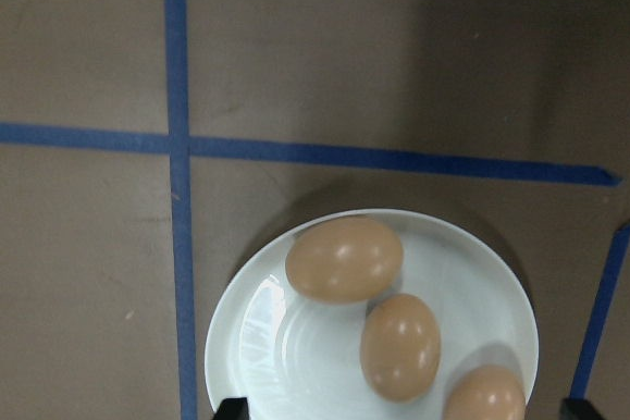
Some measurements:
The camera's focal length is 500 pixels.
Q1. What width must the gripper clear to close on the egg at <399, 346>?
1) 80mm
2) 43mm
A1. 2)

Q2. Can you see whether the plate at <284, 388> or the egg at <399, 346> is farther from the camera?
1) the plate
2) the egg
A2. 1)

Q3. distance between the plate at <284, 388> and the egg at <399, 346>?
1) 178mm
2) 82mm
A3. 2)

